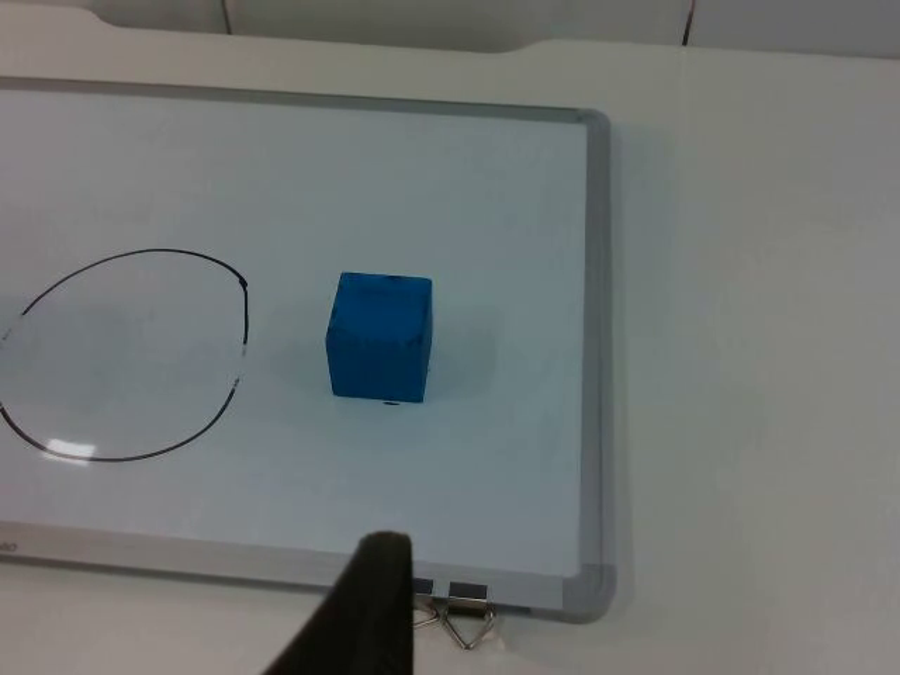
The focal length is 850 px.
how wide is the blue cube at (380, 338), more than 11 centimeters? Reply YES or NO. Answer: NO
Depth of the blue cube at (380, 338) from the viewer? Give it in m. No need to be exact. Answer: The blue cube at (380, 338) sits about 0.43 meters away.
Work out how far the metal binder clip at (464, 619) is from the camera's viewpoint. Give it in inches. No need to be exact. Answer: Roughly 16 inches.
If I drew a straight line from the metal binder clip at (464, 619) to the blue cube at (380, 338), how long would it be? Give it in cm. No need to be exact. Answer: Close to 14 centimeters.
